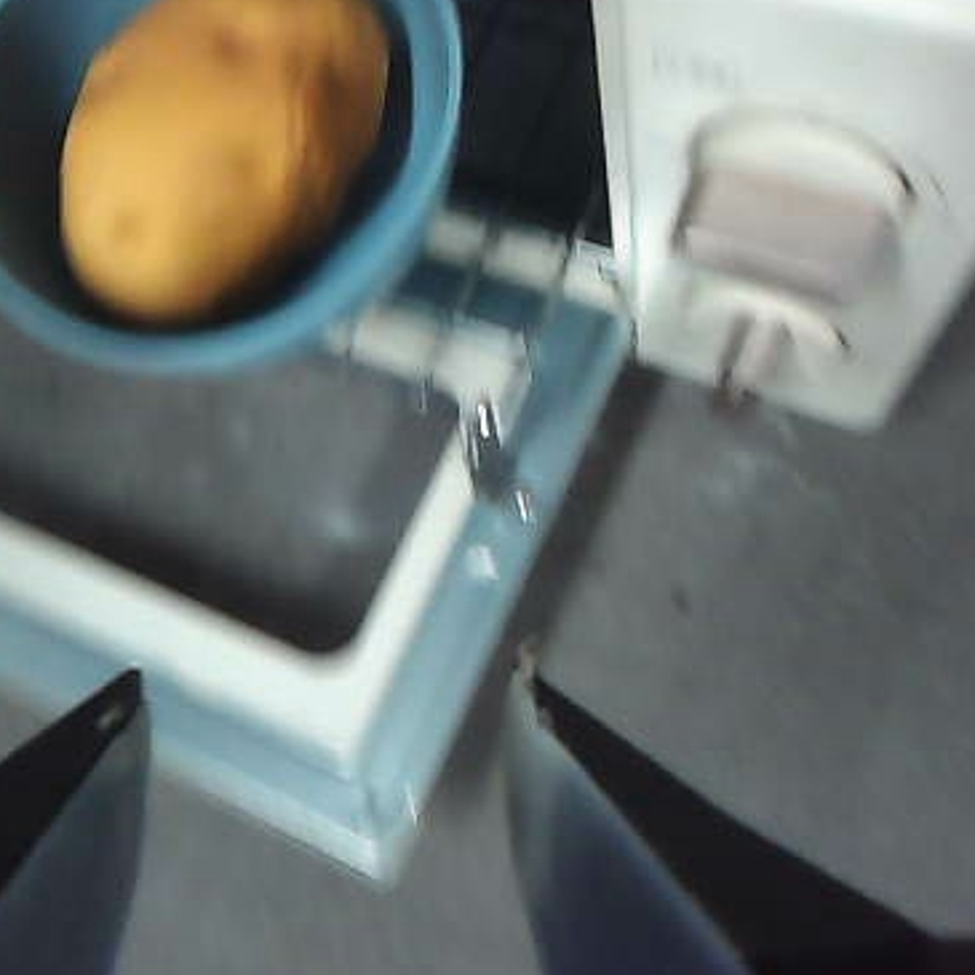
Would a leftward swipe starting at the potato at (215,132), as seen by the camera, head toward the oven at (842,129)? no
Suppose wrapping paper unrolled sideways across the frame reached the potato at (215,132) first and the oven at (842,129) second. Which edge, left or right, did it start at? left
